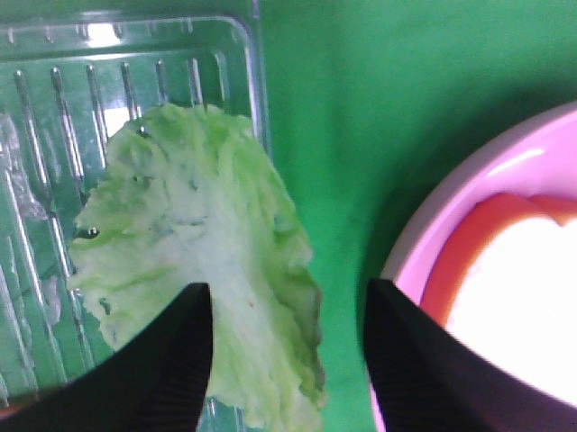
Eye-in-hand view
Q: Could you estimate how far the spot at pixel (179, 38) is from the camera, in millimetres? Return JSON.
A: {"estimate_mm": 151}
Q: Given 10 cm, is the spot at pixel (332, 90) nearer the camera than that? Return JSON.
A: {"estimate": false}
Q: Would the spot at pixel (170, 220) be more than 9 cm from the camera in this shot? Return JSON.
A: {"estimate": true}
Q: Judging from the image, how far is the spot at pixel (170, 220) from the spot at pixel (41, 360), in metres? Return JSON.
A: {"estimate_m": 0.077}
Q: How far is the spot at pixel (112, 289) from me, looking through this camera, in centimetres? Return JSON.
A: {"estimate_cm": 16.5}
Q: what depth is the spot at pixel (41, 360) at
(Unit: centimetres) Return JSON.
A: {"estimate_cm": 17.1}
